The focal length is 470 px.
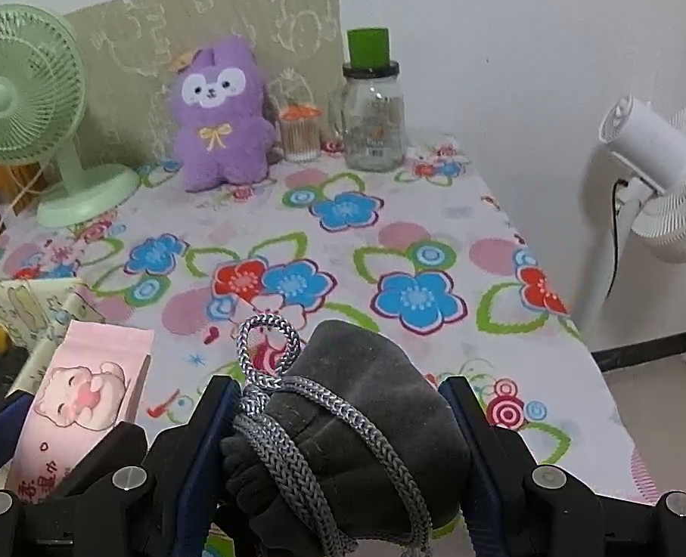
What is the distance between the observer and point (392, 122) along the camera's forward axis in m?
0.570

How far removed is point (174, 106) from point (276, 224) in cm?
25.8

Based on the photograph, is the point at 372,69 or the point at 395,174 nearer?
the point at 372,69

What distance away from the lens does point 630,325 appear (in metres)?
1.074

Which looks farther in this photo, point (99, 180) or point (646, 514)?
point (99, 180)

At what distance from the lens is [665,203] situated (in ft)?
1.973

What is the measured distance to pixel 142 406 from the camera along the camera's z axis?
1.039ft

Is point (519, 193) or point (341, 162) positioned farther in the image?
point (519, 193)

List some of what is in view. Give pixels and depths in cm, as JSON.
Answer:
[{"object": "grey drawstring pouch", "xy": [358, 432], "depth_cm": 9.0}]

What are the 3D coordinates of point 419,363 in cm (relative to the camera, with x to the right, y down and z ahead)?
(5.6, 6.2, 33.7)

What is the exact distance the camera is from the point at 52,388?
0.445 ft

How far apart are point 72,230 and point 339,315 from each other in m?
0.416

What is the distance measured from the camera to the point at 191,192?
60.5 centimetres

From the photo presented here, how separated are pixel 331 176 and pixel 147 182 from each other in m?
0.288

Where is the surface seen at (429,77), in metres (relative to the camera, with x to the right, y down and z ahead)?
(0.137, -0.314, 0.672)

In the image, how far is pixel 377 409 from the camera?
0.309 ft

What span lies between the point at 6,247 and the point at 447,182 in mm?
620

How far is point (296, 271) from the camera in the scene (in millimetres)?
439
